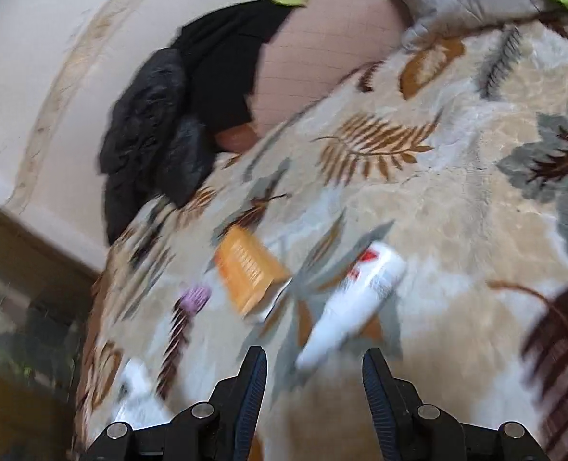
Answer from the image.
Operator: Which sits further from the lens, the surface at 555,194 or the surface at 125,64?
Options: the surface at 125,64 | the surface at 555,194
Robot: the surface at 125,64
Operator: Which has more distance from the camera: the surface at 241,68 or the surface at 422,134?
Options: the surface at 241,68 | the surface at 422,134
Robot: the surface at 241,68
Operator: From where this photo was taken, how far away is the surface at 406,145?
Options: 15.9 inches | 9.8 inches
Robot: 9.8 inches
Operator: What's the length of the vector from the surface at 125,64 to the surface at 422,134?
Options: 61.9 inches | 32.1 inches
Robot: 32.1 inches
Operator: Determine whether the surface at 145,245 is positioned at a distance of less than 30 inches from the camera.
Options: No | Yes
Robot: Yes
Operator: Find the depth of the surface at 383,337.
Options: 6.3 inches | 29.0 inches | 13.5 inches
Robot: 6.3 inches
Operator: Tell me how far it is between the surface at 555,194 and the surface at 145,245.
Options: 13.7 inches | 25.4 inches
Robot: 25.4 inches
